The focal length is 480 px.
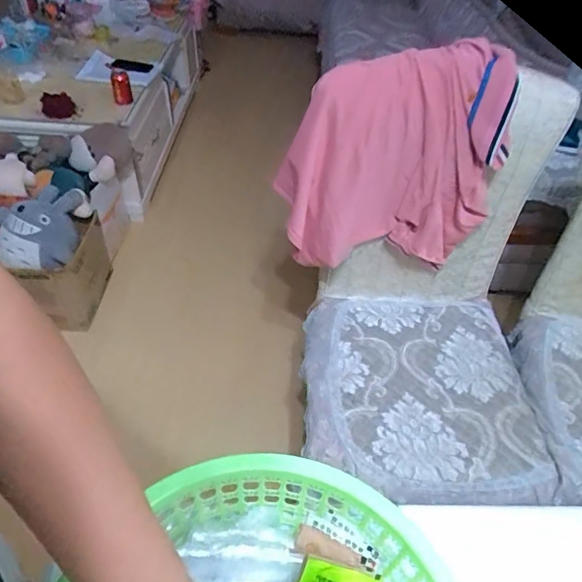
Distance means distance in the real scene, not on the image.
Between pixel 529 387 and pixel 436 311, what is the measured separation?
0.823 ft

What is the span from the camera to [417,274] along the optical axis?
1.11 meters

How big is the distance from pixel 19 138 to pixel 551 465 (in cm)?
183.4

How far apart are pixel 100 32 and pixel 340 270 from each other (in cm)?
174.4

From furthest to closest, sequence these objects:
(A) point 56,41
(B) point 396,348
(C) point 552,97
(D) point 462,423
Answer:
(A) point 56,41
(B) point 396,348
(D) point 462,423
(C) point 552,97

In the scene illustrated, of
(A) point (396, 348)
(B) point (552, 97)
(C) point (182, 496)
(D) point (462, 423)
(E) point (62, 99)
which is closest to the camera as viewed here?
(C) point (182, 496)

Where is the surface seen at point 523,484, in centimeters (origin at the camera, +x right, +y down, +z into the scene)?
(41.2, 34.3, 85.9)

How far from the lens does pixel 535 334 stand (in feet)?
3.64

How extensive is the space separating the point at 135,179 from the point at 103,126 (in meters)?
0.27

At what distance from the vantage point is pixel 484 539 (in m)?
0.56

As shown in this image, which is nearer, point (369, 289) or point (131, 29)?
point (369, 289)

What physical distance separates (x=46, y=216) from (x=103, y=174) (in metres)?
0.24

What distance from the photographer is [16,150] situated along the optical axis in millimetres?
1691

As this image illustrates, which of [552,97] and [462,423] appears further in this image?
[462,423]

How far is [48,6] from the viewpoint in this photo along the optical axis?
2.07 meters

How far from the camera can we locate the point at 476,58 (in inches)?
33.64

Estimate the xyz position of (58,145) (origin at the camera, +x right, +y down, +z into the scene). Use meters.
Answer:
(-0.787, -0.493, 1.635)

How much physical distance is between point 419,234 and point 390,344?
0.24 meters

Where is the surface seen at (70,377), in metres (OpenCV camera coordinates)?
(-0.150, 0.059, 0.329)

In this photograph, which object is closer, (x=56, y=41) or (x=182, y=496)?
(x=182, y=496)

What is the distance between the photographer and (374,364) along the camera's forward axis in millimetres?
1022

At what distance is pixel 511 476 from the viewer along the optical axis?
863 millimetres

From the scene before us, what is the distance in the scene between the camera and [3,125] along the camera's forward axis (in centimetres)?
169.0
